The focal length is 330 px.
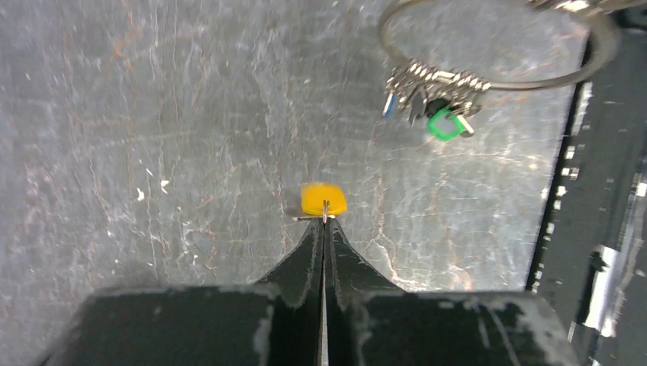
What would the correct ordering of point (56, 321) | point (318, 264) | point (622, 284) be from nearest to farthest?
point (318, 264) → point (622, 284) → point (56, 321)

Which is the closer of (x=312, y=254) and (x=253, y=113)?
(x=312, y=254)

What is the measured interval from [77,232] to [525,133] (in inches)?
16.19

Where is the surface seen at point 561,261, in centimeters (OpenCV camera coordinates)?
(19.9, 6.6, 27.9)

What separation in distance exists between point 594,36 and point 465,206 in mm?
182

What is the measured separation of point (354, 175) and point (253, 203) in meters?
0.093

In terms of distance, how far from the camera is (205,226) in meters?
0.296

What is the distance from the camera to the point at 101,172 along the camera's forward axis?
30.1 centimetres

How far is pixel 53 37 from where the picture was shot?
304 millimetres

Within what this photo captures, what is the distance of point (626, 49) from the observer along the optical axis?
0.905ft

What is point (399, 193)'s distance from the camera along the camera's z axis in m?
0.287

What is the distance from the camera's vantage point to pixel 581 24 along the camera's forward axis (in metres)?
0.280

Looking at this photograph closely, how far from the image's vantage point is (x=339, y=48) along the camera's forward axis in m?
0.290

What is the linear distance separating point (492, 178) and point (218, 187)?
24.0 centimetres

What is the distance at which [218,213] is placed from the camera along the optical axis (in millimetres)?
295

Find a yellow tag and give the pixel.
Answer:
[321, 197]

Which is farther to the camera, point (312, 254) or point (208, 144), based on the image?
point (208, 144)

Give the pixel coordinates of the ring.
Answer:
(488,83)

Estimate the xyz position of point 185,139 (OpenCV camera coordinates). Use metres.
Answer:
(-0.129, -0.041, 0.297)
